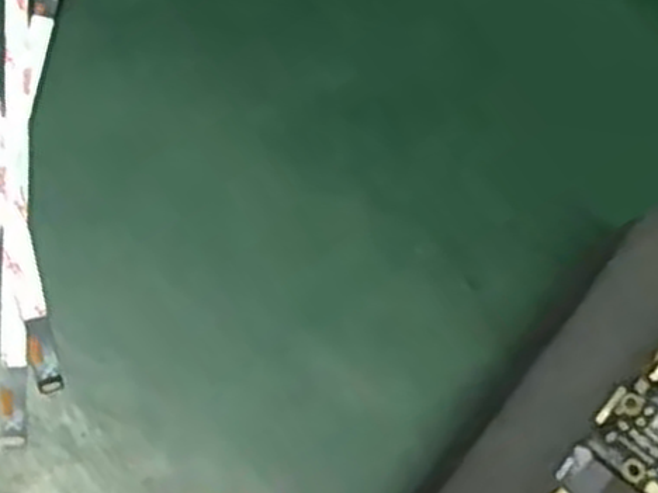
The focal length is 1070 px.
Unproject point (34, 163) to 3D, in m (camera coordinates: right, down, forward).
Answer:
(-0.089, -0.026, 0.316)

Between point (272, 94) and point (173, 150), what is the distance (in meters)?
0.037

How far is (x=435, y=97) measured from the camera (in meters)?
0.355

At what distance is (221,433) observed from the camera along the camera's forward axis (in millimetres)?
302

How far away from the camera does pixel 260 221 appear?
332mm

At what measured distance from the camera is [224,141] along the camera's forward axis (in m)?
0.338

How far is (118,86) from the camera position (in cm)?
33.3

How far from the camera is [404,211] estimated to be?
13.42 inches

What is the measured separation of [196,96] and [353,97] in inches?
1.97

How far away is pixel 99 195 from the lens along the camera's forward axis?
1.054ft

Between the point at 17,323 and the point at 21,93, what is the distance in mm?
75

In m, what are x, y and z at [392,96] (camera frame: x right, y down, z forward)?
(0.018, -0.048, 0.353)

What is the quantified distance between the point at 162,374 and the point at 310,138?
90 mm

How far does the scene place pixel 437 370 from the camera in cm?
32.0

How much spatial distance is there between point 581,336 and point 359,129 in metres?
0.095

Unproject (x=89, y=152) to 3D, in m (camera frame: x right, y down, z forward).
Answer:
(-0.074, -0.029, 0.324)

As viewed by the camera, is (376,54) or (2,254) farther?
(376,54)

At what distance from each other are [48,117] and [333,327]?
0.108m

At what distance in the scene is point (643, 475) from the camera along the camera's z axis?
12.09 inches
